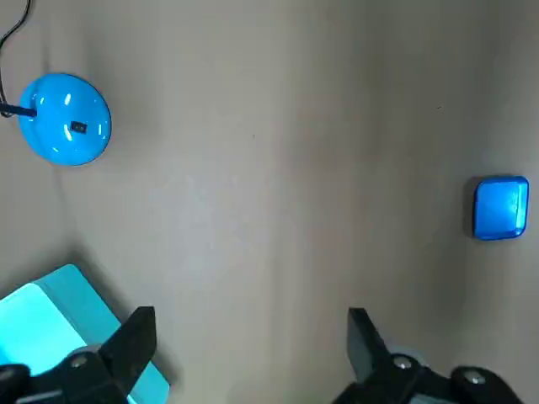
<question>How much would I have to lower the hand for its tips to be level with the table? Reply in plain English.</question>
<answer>The tool tip's height over the table is 0.402 metres.</answer>
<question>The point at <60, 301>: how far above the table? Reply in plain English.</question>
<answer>Measured up from the table, the point at <60, 301> is at 0.080 metres.</answer>
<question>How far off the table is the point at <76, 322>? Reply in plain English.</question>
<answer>Relative to the table, the height of the point at <76, 322> is 0.082 metres.</answer>
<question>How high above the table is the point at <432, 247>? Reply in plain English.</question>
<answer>Measured up from the table, the point at <432, 247> is at 0.000 metres.</answer>
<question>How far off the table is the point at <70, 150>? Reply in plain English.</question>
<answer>Relative to the table, the height of the point at <70, 150> is 0.022 metres.</answer>
